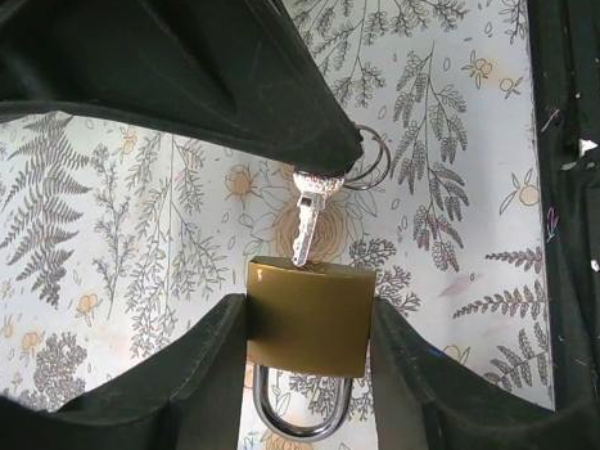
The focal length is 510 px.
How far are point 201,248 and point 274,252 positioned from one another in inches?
1.94

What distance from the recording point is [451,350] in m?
0.21

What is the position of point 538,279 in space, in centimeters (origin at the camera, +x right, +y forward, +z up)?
(9.5, 19.6, -2.2)

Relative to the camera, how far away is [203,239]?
0.29 meters

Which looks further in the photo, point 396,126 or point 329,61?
point 329,61

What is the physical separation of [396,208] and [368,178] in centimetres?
2.2

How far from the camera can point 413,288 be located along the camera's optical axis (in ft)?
0.72

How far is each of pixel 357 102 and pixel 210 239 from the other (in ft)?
0.36

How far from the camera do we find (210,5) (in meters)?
0.13

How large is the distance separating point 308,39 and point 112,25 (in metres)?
0.17

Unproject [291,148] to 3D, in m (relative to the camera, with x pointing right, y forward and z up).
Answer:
(-0.002, 0.140, 0.021)

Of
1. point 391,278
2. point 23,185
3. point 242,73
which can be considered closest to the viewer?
point 242,73

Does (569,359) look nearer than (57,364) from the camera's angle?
Yes

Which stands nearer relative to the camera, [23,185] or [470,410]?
[470,410]

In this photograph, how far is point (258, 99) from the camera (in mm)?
135

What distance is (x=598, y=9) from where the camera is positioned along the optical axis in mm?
213

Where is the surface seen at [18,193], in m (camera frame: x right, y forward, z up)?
(-0.213, 0.387, 0.024)

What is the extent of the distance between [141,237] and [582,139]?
0.24m

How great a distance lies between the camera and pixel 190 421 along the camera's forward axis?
7.7 centimetres

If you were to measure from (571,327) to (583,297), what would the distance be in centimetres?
1.3

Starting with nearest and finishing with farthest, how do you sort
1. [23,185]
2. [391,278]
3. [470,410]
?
[470,410], [391,278], [23,185]

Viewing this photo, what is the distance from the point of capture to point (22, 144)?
0.40 meters

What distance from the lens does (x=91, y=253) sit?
0.33 meters
